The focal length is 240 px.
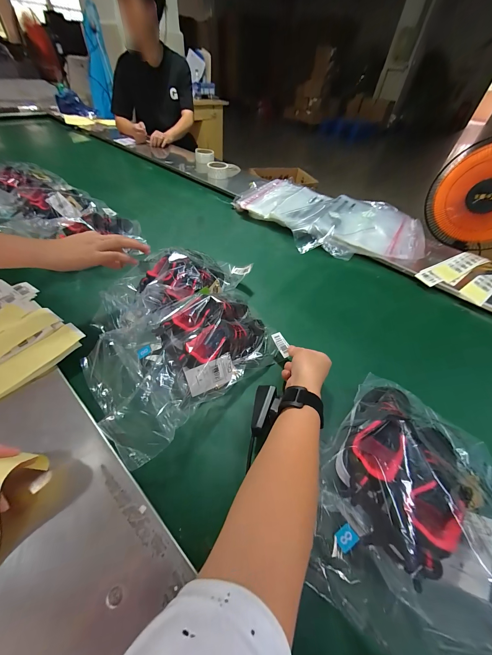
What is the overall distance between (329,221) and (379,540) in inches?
29.33

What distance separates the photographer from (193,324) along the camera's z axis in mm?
423

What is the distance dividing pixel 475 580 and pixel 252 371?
0.346m

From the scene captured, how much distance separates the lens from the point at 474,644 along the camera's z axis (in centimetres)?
20.2

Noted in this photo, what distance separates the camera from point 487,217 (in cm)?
75.7

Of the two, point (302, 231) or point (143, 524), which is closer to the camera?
point (143, 524)

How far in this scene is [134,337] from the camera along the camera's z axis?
0.453m

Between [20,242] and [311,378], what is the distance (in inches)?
19.24

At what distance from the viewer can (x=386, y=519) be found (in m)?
0.269

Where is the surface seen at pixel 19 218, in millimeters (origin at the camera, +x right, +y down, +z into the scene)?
(-607, -293, 646)

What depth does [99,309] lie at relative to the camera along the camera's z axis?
46.7 cm

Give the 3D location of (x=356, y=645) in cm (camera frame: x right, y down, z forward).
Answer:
(10.9, 31.4, 23.8)

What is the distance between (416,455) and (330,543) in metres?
0.138

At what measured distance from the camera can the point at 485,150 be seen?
70.6 centimetres

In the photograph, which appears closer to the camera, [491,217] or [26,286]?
[26,286]

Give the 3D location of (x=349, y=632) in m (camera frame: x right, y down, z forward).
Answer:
(0.105, 0.307, 0.243)

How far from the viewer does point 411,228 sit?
76.9 centimetres

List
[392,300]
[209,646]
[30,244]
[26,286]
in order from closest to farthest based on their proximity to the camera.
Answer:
[209,646]
[30,244]
[26,286]
[392,300]

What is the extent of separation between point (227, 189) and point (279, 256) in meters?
0.504

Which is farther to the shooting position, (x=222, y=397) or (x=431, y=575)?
(x=222, y=397)

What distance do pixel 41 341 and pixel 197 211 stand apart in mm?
640

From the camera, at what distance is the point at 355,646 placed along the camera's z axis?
0.238 m

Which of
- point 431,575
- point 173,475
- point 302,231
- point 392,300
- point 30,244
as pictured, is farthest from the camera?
point 302,231
